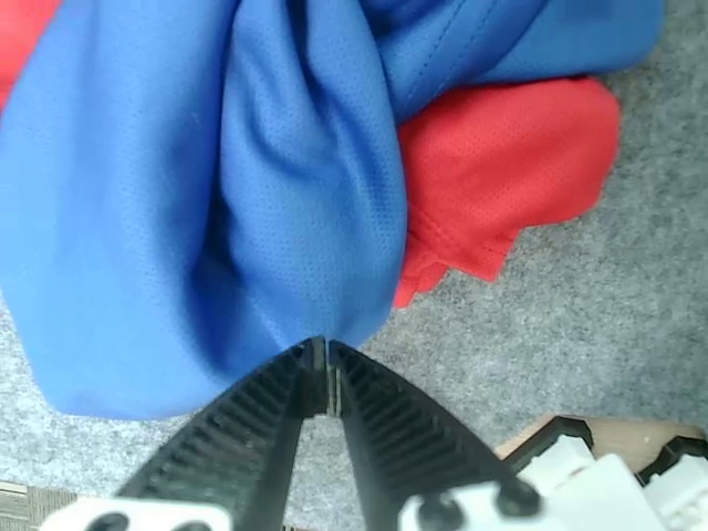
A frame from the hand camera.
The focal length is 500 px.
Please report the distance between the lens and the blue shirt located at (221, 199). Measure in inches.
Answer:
Its depth is about 5 inches.
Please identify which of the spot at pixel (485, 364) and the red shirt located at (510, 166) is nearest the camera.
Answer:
The red shirt located at (510, 166), it seems.
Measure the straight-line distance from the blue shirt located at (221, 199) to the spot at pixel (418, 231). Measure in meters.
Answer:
Best guess: 0.06 meters.
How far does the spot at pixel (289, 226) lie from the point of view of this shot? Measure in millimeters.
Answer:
About 121 millimeters.
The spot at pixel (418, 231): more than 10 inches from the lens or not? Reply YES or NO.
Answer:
NO.
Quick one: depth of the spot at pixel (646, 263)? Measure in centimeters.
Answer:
The spot at pixel (646, 263) sits about 19 centimeters away.
